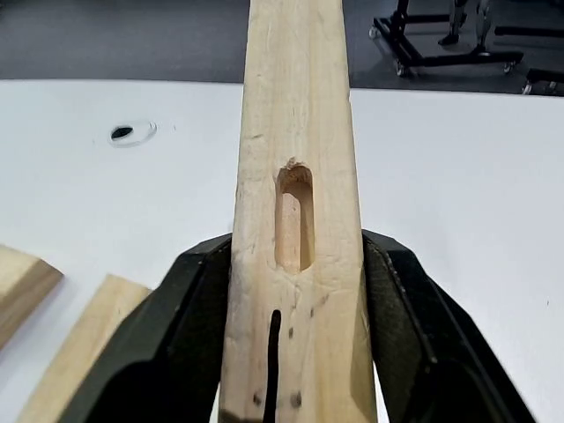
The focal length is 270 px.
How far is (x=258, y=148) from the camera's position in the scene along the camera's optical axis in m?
0.093

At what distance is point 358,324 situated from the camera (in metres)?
0.072

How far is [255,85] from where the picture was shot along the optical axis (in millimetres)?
104

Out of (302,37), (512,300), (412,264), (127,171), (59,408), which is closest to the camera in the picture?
(412,264)

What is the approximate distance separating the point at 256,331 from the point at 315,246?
1.13 inches

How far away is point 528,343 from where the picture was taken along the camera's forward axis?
6.76 inches

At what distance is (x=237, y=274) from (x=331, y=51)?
0.314 ft

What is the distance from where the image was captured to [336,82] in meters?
0.102

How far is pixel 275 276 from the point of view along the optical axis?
7.7cm

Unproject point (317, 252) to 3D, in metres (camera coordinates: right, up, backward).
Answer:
(0.007, -0.008, -0.078)

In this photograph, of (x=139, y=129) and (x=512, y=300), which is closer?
(x=512, y=300)

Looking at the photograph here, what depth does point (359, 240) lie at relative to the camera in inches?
3.19

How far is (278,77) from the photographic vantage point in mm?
103

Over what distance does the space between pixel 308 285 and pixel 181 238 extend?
196 millimetres

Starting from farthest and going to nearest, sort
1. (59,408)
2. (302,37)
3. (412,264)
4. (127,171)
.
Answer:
1. (127,171)
2. (59,408)
3. (302,37)
4. (412,264)

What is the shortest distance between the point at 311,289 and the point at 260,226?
24 mm

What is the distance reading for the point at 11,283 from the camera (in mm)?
188

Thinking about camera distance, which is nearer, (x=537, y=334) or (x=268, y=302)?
(x=268, y=302)

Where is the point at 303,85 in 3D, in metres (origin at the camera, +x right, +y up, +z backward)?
(0.004, 0.052, -0.100)

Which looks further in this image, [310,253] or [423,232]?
[423,232]

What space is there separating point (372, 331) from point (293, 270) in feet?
0.092

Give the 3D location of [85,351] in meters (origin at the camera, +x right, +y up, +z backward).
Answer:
(-0.128, -0.079, -0.165)
